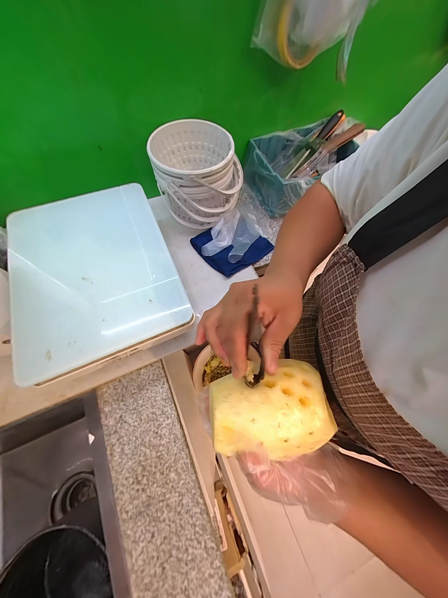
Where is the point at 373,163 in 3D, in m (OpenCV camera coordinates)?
(0.164, -0.149, 0.209)

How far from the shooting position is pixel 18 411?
0.35 meters

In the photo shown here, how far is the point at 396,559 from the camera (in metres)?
0.18

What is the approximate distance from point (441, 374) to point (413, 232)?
4.35 inches

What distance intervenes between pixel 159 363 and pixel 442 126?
1.601ft

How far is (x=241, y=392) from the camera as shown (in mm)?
194

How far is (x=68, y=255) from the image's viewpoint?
351 millimetres

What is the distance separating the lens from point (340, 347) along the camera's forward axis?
20.6 cm

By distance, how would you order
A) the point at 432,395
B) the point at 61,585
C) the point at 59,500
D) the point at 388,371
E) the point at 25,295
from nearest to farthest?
the point at 432,395 → the point at 388,371 → the point at 25,295 → the point at 61,585 → the point at 59,500

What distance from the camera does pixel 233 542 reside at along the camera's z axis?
406 mm

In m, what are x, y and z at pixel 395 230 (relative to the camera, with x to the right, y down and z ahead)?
(0.148, -0.059, 0.164)

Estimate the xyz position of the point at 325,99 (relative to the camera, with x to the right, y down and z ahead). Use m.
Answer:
(0.314, -0.618, 0.590)

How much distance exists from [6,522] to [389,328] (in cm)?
86.1

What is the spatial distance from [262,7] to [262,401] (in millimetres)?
685

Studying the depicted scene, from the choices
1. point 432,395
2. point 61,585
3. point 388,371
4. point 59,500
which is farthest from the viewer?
point 59,500

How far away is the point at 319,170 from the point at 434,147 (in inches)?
22.46

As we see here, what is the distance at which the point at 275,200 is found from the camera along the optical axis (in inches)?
20.98

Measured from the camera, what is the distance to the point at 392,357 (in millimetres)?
163

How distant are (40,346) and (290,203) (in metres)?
0.63

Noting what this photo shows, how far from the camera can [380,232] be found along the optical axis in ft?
0.56

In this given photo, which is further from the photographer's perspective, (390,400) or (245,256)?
(245,256)

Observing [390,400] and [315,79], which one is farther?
[315,79]

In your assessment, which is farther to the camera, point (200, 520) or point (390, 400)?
point (200, 520)
